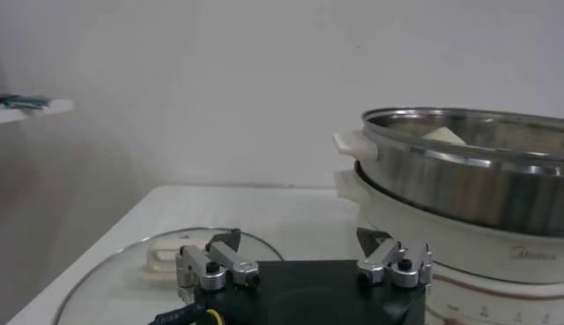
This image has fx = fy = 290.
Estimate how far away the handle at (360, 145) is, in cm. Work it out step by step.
Real span ≈ 4.7 cm
Edges: (336, 145), (376, 145)
Span in the image = 376 - 336 = 40 px
Distance = focal length · real span / span in the image = 290 · 4.7 / 40 = 34.1 cm
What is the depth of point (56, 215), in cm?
74.6
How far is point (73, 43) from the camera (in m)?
0.615
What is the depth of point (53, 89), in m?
0.646
